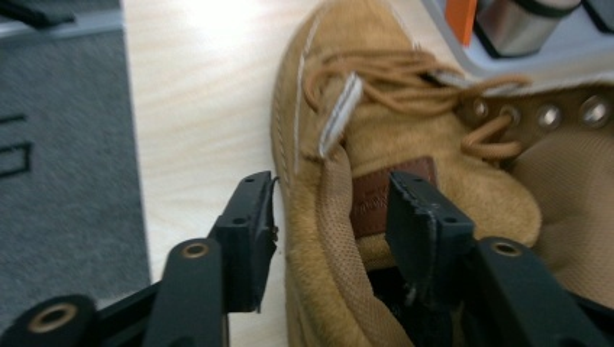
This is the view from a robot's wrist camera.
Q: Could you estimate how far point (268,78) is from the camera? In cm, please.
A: Looks like 26.3cm.
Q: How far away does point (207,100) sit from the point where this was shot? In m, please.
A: The camera is 0.249m from point (207,100).
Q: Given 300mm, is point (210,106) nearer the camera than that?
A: yes
